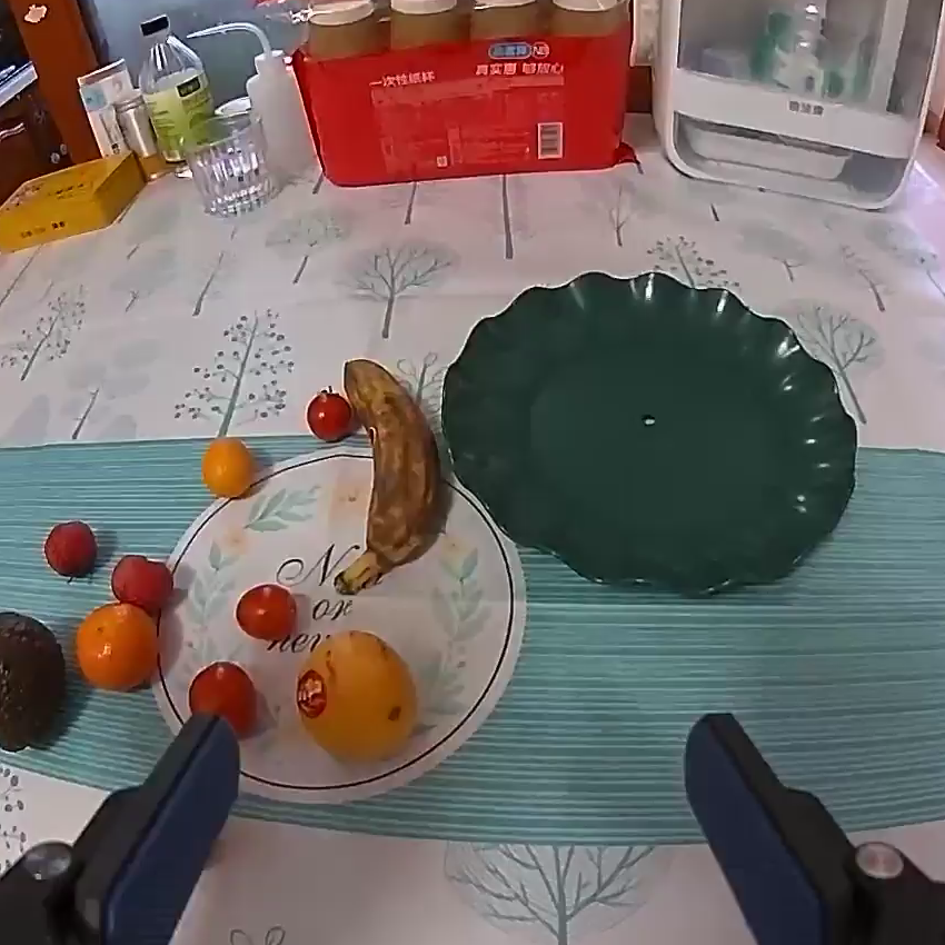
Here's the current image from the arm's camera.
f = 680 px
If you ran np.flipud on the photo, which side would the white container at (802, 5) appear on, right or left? right
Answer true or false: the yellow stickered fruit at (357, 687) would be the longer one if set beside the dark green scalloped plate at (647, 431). false
